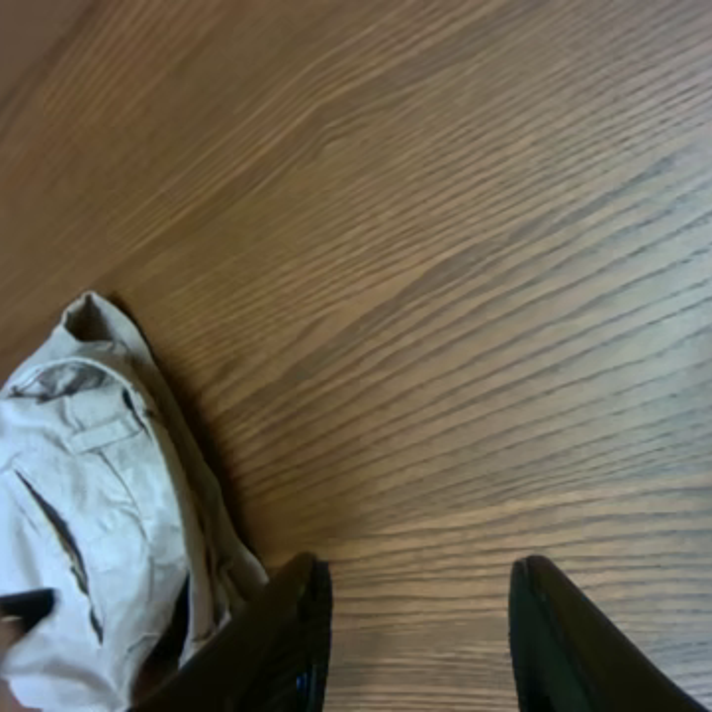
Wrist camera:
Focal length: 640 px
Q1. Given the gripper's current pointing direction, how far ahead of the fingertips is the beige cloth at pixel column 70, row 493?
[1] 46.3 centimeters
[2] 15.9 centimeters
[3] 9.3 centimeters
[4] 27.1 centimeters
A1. [4] 27.1 centimeters

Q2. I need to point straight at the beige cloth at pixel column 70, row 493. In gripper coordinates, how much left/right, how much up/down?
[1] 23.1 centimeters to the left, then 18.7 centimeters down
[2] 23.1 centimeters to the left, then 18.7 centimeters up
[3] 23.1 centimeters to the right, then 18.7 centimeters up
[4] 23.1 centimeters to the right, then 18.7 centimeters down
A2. [1] 23.1 centimeters to the left, then 18.7 centimeters down

